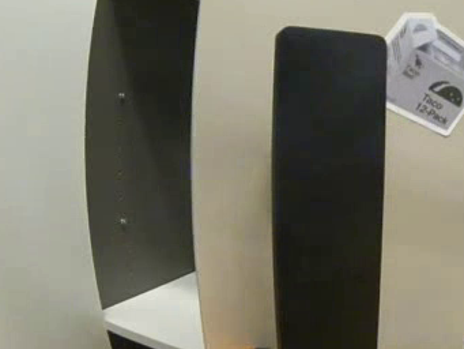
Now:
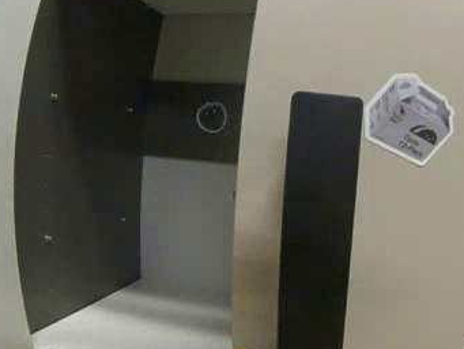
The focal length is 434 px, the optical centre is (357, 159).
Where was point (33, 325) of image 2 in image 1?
[105, 301]
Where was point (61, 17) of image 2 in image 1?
[120, 26]
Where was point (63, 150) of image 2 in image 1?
[135, 143]
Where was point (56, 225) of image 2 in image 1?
[131, 210]
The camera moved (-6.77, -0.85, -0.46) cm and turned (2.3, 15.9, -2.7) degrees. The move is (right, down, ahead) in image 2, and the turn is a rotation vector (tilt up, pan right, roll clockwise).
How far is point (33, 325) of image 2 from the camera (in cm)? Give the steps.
In image 1: (105, 301)
Lens distortion: too large to triangulate
Depth: about 30.9 cm
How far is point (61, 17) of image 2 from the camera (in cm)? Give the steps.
In image 1: (120, 26)
Lens distortion: too large to triangulate
Depth: about 33.5 cm
